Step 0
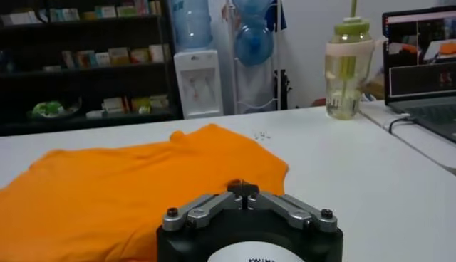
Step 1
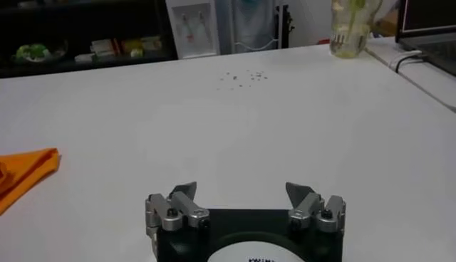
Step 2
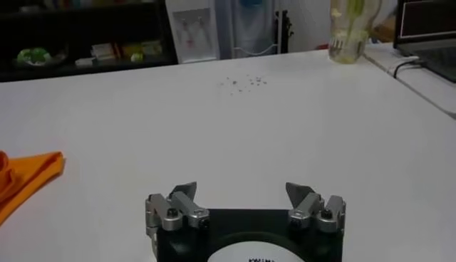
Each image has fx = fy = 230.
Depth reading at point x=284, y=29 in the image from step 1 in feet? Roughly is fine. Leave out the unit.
6
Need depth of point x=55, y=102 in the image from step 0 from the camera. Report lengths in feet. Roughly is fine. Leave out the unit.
6
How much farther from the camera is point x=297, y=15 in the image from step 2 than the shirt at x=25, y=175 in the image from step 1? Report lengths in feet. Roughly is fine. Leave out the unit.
5
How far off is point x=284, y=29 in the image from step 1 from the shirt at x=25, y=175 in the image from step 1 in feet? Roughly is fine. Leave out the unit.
6
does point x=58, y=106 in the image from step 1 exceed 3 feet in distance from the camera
no
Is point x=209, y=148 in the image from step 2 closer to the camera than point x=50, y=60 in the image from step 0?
yes
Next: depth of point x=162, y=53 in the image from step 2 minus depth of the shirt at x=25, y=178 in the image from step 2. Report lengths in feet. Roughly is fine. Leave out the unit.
5
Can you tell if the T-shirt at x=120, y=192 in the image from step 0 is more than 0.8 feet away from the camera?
yes
